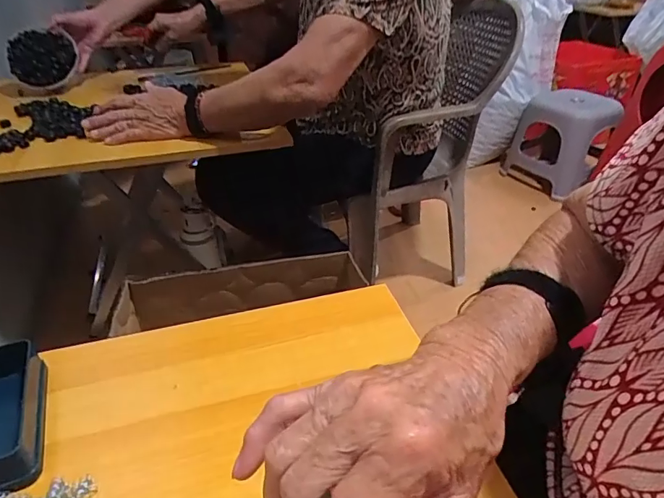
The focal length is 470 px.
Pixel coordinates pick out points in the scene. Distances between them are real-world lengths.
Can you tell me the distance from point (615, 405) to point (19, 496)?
35.0 cm

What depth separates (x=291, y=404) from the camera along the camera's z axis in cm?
23.3

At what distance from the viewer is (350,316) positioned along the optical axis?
42.3 centimetres

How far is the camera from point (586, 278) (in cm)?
32.0

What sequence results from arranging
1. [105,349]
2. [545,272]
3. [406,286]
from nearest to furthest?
1. [545,272]
2. [105,349]
3. [406,286]

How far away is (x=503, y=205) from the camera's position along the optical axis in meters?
1.682

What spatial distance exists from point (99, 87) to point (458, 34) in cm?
83.8

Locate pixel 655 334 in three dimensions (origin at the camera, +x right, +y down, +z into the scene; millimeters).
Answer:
(157, 42, 226)

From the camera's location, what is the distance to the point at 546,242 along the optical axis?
343 millimetres

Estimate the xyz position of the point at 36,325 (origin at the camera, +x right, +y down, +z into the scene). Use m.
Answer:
(-1.008, 0.260, 1.589)

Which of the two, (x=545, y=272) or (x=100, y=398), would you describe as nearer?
(x=545, y=272)

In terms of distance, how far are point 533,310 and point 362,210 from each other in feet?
2.399

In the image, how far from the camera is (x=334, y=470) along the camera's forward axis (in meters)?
0.197

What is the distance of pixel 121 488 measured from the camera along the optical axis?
29.5cm

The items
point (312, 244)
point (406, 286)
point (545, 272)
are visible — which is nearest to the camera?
point (545, 272)

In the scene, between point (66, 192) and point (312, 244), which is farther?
point (66, 192)

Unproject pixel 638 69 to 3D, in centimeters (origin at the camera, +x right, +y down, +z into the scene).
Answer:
(121.6, -71.4, 184.9)

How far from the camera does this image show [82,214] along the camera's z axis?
151.6 cm

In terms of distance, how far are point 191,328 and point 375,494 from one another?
26.7 centimetres

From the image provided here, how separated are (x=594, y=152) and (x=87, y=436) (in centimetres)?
174.8

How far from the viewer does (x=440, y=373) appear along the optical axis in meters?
0.232

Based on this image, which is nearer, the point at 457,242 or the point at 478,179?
the point at 457,242

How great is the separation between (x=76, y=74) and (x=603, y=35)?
8.037 feet
